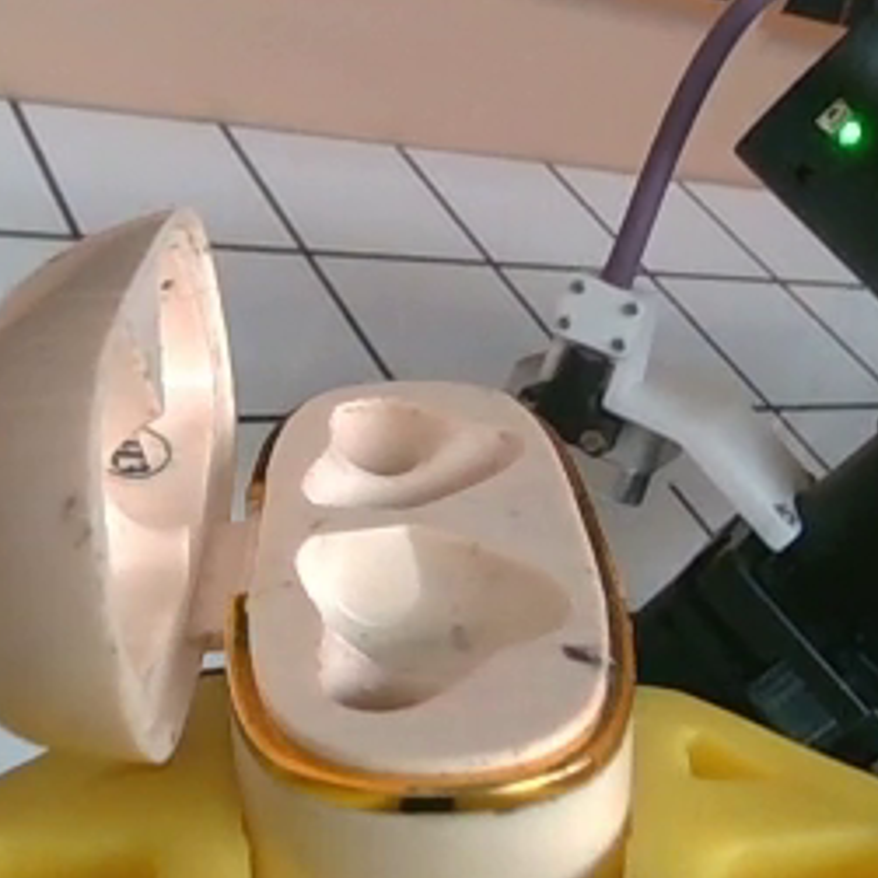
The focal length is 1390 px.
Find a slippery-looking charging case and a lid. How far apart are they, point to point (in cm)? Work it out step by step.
Slippery-looking charging case: pixel (411, 603), depth ≈ 8.4 cm
Lid: pixel (68, 470), depth ≈ 6.7 cm
Difference in the image plane ≈ 2.0 cm
Depth difference = 8.4 - 6.7 = 1.7 cm
Straight-line distance = √(difference in the image plane² + depth difference²) = √(2.0² + 1.7²) = 2.6 cm
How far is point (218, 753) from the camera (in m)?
0.078
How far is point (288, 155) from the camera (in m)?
0.642
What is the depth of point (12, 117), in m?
0.570
